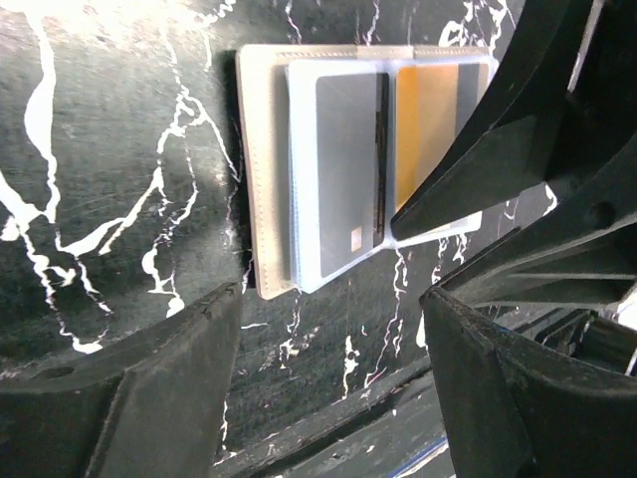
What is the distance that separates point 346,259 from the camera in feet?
0.682

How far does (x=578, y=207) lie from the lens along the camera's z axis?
13.3 cm

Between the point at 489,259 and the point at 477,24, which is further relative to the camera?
the point at 477,24

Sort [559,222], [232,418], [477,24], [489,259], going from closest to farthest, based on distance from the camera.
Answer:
1. [559,222]
2. [489,259]
3. [232,418]
4. [477,24]

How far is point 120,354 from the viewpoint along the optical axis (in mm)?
88

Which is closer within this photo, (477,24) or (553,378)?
(553,378)

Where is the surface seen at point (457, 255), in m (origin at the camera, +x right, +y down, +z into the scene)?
(0.096, 0.011, 0.292)

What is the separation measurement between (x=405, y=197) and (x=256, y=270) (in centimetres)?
8.5

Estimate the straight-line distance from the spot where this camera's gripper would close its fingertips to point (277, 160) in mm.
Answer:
60

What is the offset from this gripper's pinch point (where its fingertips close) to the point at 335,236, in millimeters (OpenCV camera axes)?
(4, -20, 48)

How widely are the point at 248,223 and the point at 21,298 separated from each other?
8.5 cm

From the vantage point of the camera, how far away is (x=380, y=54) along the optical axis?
191mm

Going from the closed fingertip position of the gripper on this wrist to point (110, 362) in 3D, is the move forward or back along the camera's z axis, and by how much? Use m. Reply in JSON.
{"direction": "back", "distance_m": 0.068}

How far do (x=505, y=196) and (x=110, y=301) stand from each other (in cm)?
17.2

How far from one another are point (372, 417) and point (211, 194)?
200mm

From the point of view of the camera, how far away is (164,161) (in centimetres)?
16.1

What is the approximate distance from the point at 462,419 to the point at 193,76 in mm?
141

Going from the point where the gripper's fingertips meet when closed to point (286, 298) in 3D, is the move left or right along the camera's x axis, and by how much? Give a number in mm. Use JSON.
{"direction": "left", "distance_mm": 20}

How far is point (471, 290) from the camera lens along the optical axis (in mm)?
171

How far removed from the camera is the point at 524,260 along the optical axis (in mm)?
149

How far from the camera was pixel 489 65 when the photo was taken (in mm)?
223

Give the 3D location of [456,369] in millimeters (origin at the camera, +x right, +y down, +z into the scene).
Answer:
(33, 32, 102)

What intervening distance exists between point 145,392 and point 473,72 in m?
0.212

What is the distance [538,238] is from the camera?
144mm

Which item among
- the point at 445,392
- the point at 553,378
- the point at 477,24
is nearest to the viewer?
the point at 553,378

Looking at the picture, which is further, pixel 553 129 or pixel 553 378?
pixel 553 129

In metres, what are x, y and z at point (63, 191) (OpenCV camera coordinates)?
(-0.084, -0.016, 0.144)
